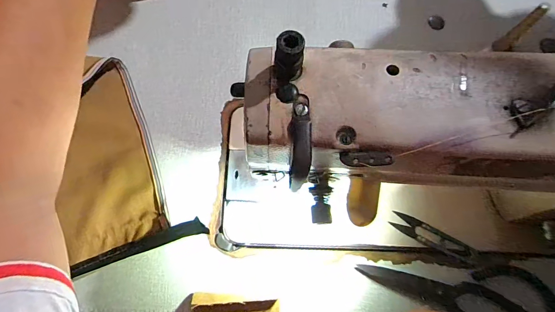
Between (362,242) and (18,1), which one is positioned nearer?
(18,1)

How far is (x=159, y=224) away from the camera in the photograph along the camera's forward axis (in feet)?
1.21

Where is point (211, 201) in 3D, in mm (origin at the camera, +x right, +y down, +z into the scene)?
(-79, 55, 387)

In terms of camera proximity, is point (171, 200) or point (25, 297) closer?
point (25, 297)

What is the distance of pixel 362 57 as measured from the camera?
20.2 cm

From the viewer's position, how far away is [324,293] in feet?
1.19

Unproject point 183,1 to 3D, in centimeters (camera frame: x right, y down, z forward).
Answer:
(-13.7, -22.7, 47.1)

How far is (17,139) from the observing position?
0.22 m

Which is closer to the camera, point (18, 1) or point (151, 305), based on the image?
point (18, 1)

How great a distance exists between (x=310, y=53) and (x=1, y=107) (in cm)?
20.8

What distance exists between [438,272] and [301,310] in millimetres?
161

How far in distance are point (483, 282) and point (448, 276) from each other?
1.51 inches

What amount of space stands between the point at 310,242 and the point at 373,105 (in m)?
0.23

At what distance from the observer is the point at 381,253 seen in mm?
376

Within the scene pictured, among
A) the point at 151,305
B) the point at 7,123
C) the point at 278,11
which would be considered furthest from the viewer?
the point at 278,11

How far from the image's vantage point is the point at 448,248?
37.4 centimetres

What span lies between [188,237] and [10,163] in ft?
0.64

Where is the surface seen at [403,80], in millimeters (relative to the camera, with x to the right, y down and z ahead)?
(76, -46, 196)

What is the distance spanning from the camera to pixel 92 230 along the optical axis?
1.195 feet

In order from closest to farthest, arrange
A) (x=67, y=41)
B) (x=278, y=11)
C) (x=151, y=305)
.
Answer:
(x=67, y=41) < (x=151, y=305) < (x=278, y=11)

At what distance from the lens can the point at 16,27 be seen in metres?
0.23

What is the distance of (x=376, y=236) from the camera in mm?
383

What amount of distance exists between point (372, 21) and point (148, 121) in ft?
1.12
